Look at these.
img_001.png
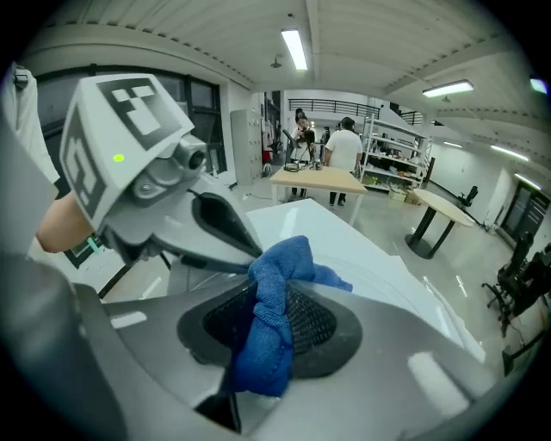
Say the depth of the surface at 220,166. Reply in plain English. Approximately 3.12 m.
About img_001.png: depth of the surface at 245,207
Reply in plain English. I'd estimate 2.35 m.
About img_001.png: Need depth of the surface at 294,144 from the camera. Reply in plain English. Looks like 1.41 m.
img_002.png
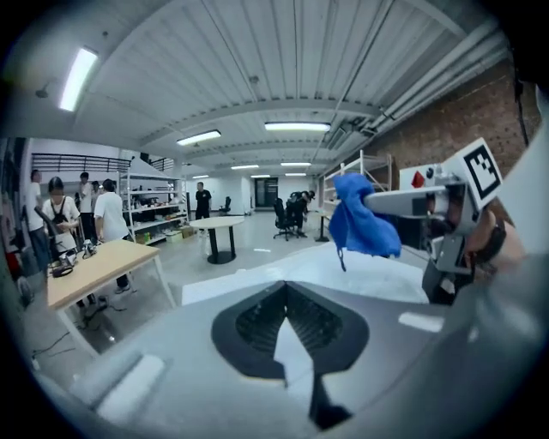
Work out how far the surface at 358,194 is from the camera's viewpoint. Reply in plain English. Depth: 0.15 m.
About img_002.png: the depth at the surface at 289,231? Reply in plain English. 3.54 m or so.
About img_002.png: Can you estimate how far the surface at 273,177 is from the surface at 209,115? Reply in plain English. About 3.46 m, straight-line.
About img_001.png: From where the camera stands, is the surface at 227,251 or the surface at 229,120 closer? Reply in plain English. It looks like the surface at 227,251 is nearer.
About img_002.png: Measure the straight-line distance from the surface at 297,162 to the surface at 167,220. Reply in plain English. My estimate is 4.68 m.
